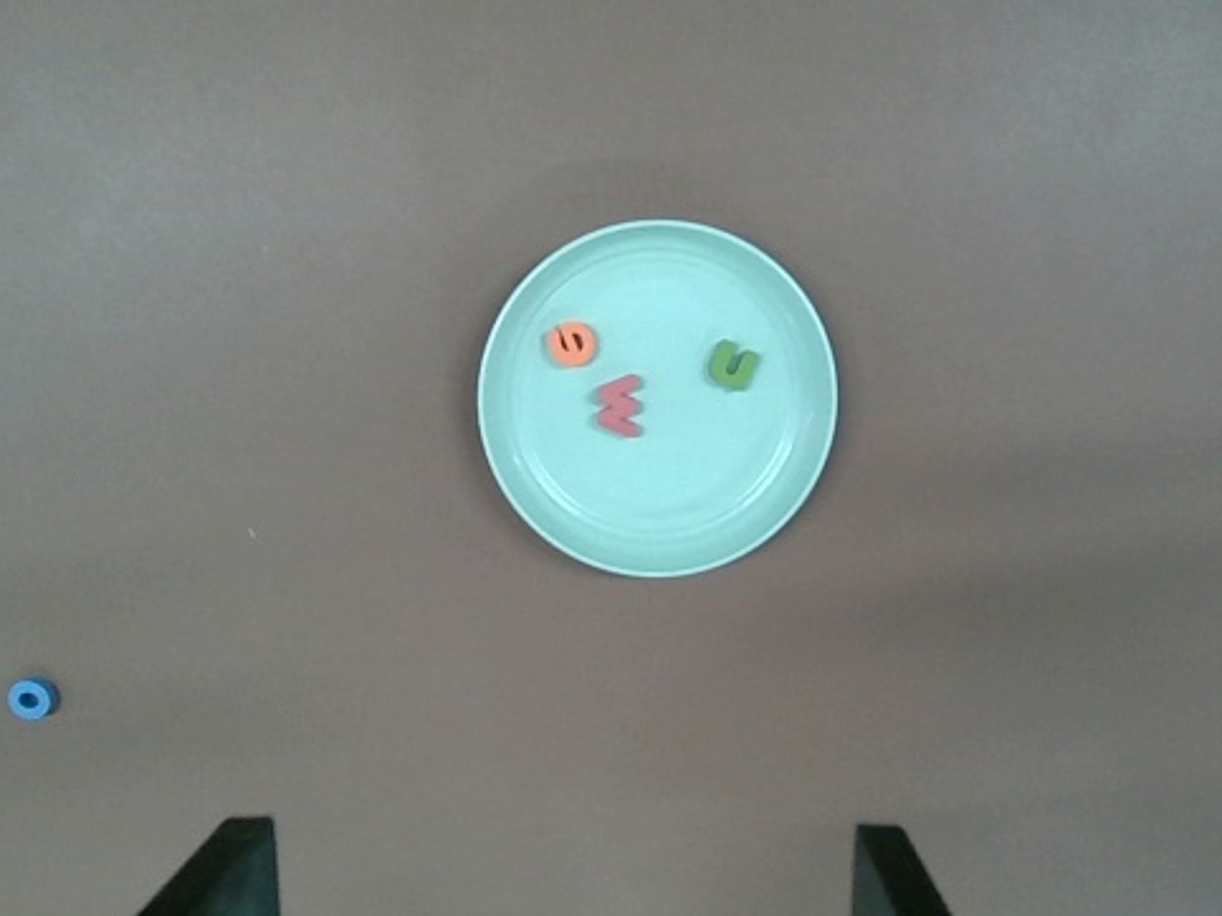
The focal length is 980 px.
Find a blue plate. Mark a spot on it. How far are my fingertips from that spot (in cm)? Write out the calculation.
Where the fingertips would meet: at (574, 846), depth ≈ 16.4 cm
Blue plate: at (659, 474), depth ≈ 57.2 cm
Forward = object depth - fingertip depth = 57.2 - 16.4 = 40.8 cm
Right of the fingertips ≈ 2.3 cm
Down from the fingertips ≈ -6.9 cm
Distance = √(forward² + right² + down²) = √(40.8² + 2.3² + (-6.9)²) = 41.4 cm
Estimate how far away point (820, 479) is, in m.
0.579
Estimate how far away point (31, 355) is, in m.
0.552
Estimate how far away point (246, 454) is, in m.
0.567
